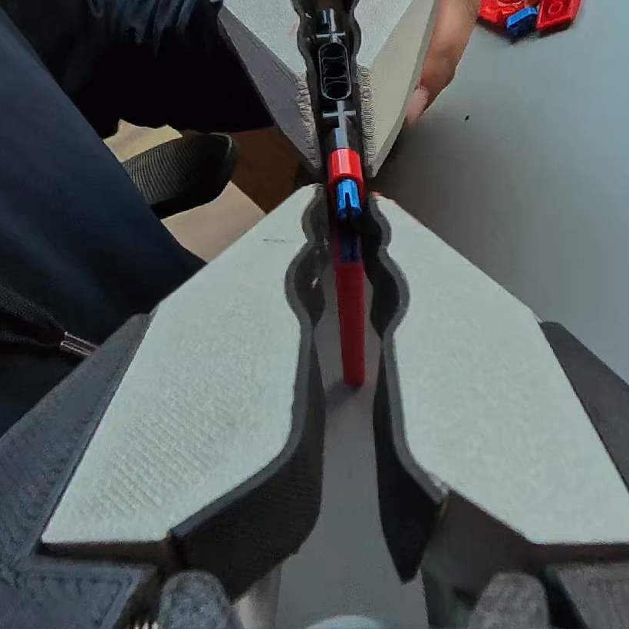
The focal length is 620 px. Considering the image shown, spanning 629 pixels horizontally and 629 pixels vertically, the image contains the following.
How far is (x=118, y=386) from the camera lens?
0.281 feet

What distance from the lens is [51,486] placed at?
2.89 inches

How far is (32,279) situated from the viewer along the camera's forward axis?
304 mm

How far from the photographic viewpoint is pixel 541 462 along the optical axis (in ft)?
0.240

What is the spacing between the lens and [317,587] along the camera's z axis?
186mm

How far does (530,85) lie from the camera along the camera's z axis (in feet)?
0.807
